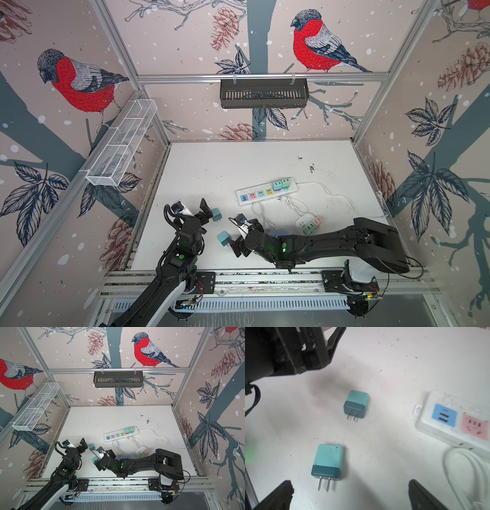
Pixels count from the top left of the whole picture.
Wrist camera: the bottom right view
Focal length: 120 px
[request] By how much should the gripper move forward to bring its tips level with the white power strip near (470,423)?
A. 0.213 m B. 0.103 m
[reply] B
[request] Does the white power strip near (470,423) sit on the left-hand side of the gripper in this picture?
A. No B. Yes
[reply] A
